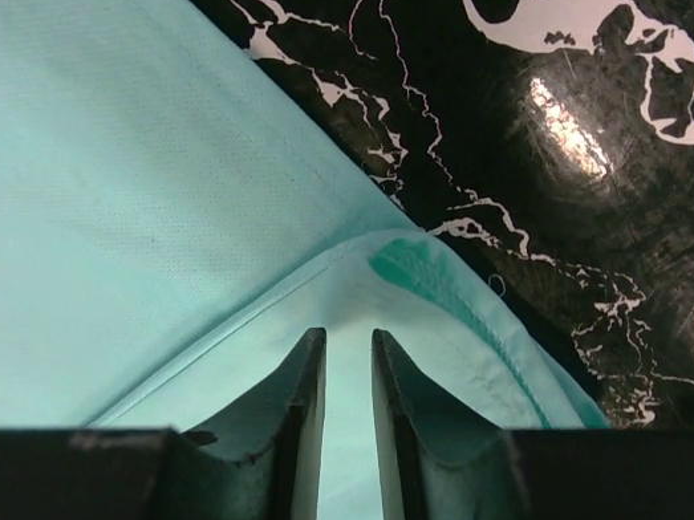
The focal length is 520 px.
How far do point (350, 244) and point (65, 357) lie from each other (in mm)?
133

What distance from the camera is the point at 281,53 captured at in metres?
0.133

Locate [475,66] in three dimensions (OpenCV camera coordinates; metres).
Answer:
(0.031, -0.046, 0.126)

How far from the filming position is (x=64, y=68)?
0.146 m

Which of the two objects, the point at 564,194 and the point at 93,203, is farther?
the point at 93,203

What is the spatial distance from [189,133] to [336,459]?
132 millimetres

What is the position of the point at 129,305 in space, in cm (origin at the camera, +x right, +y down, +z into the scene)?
(-7.7, 1.6, 18.5)

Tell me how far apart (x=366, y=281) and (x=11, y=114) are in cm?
11.8

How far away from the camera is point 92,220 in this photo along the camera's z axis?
0.170 metres

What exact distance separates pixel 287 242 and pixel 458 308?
55 millimetres

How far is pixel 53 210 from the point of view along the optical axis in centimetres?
17.1

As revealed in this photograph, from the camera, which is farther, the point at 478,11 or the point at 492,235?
the point at 492,235

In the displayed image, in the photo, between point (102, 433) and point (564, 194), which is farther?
point (564, 194)

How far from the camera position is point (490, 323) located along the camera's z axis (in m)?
0.154

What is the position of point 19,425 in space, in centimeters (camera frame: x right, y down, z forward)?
(-15.1, 7.6, 23.7)

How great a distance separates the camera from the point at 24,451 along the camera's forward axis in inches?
1.31

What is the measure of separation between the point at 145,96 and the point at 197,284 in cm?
6.1

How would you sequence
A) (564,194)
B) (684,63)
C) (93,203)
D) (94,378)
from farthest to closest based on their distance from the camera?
1. (94,378)
2. (93,203)
3. (564,194)
4. (684,63)

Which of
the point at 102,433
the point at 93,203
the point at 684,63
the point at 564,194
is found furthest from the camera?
the point at 93,203

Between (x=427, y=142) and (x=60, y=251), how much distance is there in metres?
0.130

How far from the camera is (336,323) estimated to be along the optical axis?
0.166m

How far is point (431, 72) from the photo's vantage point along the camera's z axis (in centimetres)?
12.8

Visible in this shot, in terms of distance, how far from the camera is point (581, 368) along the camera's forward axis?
16.2 centimetres
